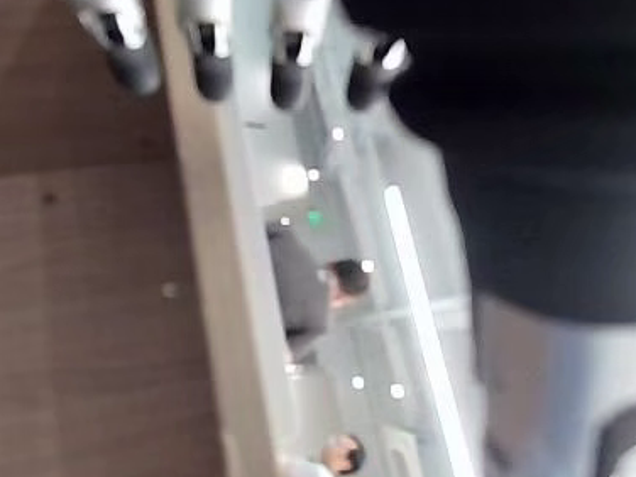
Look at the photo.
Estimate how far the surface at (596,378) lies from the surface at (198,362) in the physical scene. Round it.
44 cm
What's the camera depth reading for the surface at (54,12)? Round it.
25 cm
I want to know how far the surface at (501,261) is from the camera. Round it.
8 cm
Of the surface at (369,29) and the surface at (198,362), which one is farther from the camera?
the surface at (198,362)
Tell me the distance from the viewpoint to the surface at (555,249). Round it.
7 cm
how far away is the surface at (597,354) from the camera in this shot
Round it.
8 cm
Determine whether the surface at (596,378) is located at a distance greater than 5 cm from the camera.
yep
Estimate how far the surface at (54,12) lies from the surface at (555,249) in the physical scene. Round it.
27 cm
